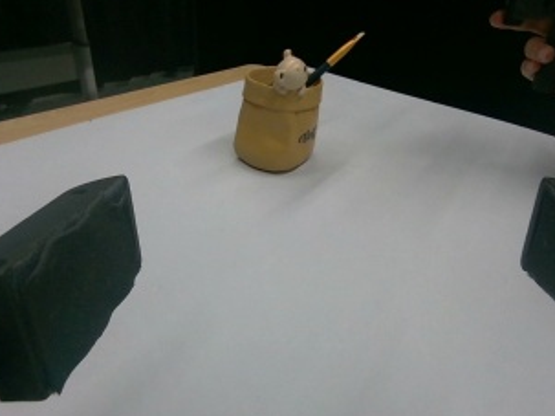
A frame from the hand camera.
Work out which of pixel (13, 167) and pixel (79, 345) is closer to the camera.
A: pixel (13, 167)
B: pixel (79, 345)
B
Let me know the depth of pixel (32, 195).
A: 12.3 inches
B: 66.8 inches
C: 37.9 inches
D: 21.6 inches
A
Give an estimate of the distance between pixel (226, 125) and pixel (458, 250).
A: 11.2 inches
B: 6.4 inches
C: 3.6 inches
A
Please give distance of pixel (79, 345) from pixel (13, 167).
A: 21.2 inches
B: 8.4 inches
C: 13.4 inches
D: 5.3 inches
C
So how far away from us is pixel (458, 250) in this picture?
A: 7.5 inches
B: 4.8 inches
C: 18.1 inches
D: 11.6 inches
D
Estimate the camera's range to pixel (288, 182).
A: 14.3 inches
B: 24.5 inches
A
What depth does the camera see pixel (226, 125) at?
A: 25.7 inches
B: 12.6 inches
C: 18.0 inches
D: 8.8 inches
C
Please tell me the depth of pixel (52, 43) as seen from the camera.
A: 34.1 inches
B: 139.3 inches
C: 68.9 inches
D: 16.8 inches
C
